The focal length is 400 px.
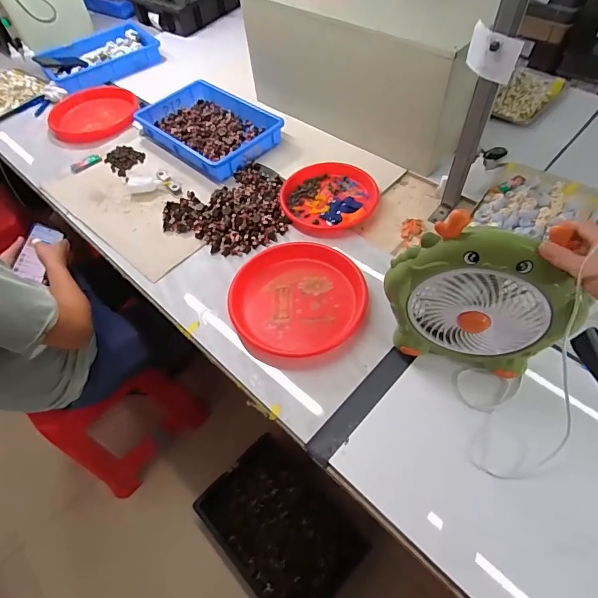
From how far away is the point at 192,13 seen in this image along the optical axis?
1495 millimetres

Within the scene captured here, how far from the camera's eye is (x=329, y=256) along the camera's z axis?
30.76 inches

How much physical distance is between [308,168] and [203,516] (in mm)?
1023

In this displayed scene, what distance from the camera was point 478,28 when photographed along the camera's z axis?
62.4 centimetres

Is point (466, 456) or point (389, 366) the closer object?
point (466, 456)

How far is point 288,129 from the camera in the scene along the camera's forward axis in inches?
41.42

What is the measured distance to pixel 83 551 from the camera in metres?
1.25

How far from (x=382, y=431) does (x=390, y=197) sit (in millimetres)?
524

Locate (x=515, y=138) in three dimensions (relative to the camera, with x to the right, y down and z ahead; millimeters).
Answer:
(522, -387, 960)

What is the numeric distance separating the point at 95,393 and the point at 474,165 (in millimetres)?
983

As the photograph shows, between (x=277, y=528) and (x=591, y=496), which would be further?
(x=277, y=528)

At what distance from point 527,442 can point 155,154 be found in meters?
1.06

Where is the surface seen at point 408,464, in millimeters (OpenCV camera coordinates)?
(163, 246, 591)

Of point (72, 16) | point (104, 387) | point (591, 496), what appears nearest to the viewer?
point (591, 496)

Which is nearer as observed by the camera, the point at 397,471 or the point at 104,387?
the point at 397,471

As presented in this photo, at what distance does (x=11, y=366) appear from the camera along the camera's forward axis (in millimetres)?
745

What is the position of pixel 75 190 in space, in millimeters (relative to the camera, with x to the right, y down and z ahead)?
(-565, -274, 1005)

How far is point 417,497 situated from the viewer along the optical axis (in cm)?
57.2

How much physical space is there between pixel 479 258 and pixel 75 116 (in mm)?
1262

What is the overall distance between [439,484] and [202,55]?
5.073 ft

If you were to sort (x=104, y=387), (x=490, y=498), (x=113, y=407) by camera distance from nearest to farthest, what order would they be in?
(x=490, y=498) < (x=104, y=387) < (x=113, y=407)

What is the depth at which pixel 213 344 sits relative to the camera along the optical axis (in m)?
0.71

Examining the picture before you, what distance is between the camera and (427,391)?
627mm
